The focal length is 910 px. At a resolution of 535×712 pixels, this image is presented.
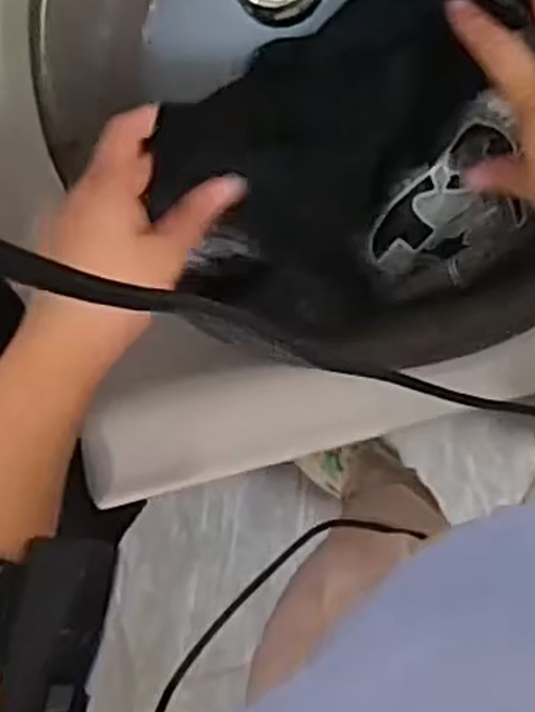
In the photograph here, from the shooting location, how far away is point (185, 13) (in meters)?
0.60

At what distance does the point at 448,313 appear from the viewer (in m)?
0.55

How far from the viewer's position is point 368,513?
108.9 cm

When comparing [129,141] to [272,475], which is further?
[272,475]

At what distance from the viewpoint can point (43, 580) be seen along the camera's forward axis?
0.36 m

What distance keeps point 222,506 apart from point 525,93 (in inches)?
43.30

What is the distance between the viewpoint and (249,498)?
141.9 centimetres

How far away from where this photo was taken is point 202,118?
1.717 ft

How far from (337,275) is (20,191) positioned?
0.873 ft

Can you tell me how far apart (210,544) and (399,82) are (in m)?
1.02

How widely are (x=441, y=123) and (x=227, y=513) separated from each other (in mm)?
979

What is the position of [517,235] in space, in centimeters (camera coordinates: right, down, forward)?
(14.9, -7.2, 52.6)

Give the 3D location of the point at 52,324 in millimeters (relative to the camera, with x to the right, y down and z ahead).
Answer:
(-91, -15, 402)

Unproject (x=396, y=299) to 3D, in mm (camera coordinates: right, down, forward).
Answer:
(81, -37, 564)

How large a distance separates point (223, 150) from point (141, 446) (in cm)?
19.3

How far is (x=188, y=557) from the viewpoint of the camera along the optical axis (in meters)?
1.46

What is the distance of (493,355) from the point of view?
1.947ft

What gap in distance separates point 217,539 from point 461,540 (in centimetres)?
102.0

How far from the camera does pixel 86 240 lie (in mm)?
410
